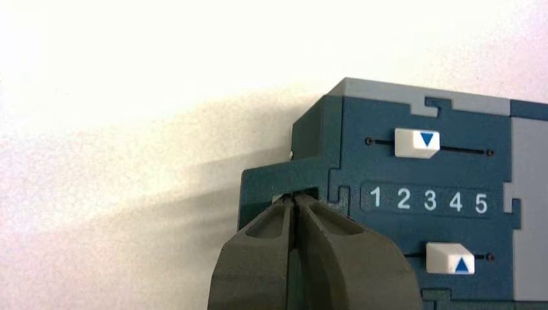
the spot at pixel (345, 239) depth from viewpoint ... 0.085 metres.
distance from camera to the spot at pixel (196, 172) ... 0.211 metres.
depth reading for the spot at pixel (182, 142) ... 0.212 metres.
extra depth of the spot at pixel (165, 239) over the spot at pixel (377, 166) ... 0.061 metres.
the spot at pixel (184, 62) depth from viewpoint ... 0.218 metres.
depth at the spot at pixel (277, 175) ... 0.138 metres.
estimated 3D distance, the spot at pixel (345, 239) to the spot at pixel (277, 175) ... 0.058 metres.
